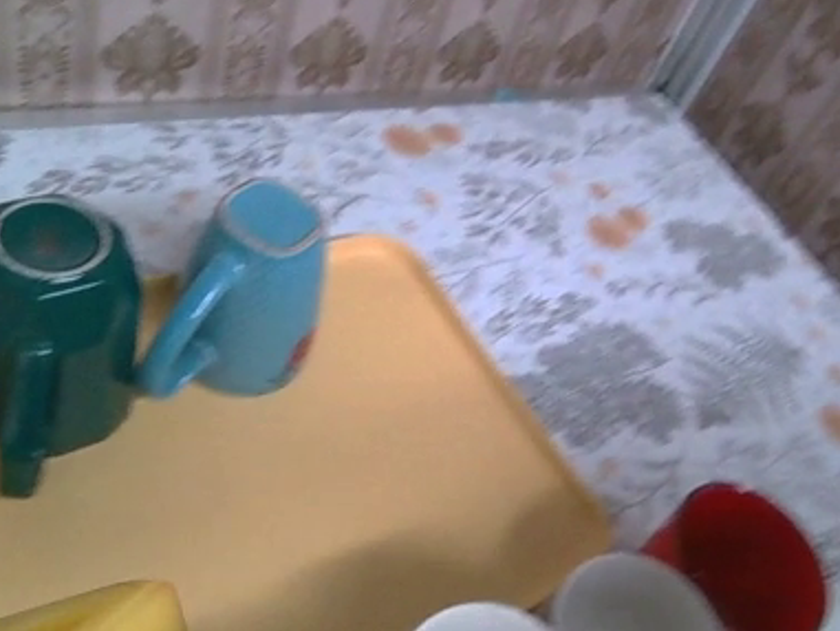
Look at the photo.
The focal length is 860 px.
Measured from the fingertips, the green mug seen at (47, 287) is 32.1 cm away.
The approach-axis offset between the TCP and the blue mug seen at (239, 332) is 32.2 cm.
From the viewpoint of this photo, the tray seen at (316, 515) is 44.9 cm away.
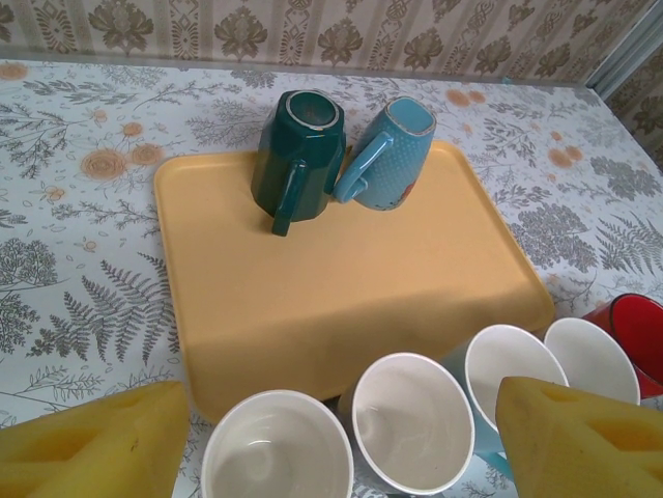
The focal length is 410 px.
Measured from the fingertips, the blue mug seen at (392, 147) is 32.9 cm away.
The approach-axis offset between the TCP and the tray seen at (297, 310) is 23.8 cm.
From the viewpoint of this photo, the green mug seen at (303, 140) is 33.5 cm away.
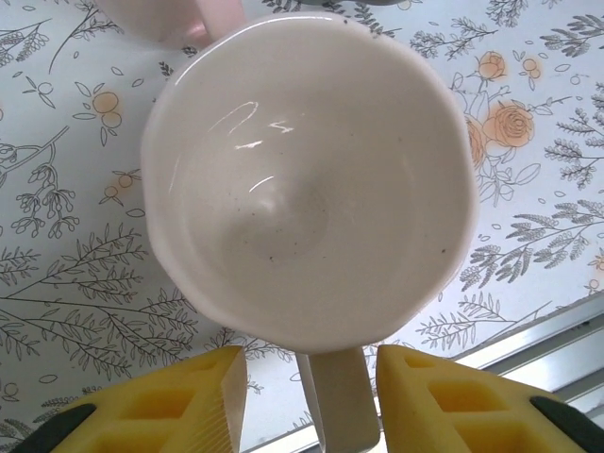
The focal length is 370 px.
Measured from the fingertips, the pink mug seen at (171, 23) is 19.5 cm away.
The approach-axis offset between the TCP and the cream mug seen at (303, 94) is 4.7 cm.
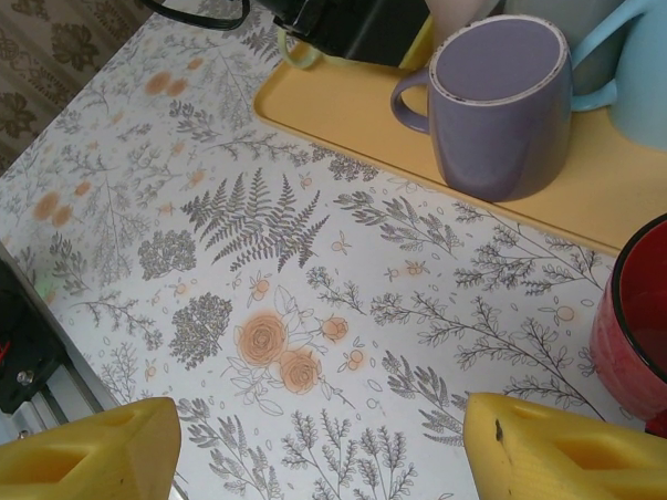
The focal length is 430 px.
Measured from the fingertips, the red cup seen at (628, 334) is 14.0 cm away.
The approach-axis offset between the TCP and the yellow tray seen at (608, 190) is 19.4 cm.
